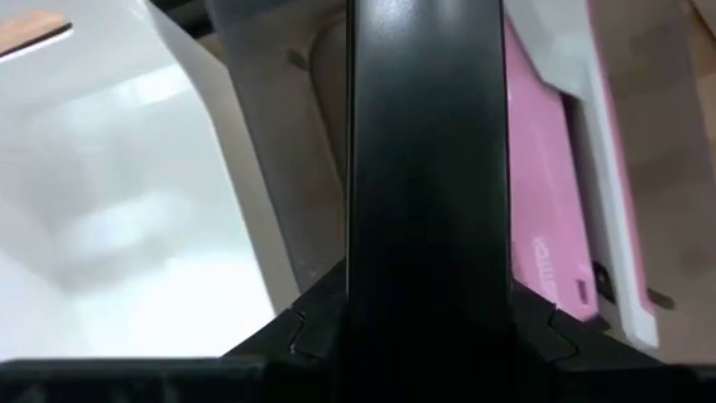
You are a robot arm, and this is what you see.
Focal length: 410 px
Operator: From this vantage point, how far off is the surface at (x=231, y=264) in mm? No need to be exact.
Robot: 206
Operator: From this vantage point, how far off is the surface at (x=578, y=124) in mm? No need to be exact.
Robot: 152
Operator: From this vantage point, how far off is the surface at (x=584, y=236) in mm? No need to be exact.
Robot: 157
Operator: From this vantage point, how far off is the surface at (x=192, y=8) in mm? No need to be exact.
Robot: 194
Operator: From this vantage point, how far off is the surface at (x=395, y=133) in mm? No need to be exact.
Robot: 71
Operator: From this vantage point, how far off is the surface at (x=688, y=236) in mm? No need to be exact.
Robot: 182
